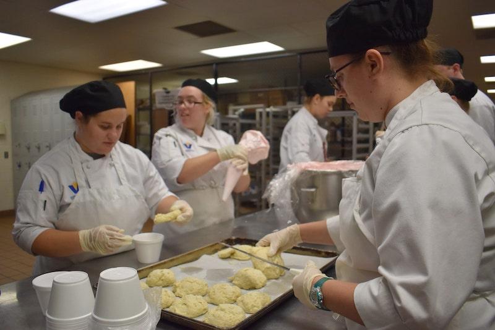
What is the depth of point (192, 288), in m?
1.32
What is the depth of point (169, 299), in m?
1.19
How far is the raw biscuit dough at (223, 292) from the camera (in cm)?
129.2
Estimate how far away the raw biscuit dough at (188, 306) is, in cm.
118.1
